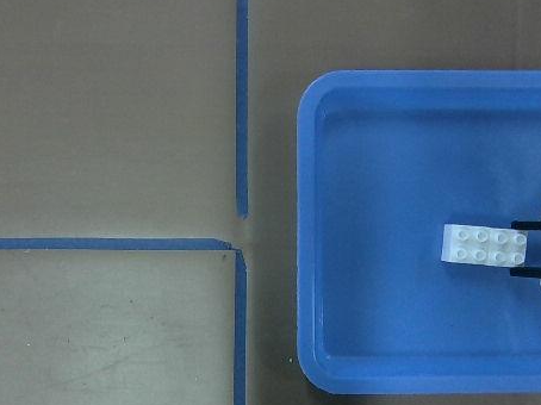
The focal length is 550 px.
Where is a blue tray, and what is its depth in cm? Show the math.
Position in the image: (408, 154)
Endpoints: (461, 72), (461, 392)
Apparent size = 392 - 72 = 320 px
Actual size ~ 26.3 cm
Distance from the camera = focal length * actual size / apparent size = 550 * 26.3 / 320 = 45.2 cm
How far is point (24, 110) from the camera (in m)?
0.476
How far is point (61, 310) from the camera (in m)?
0.484
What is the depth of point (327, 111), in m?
0.474
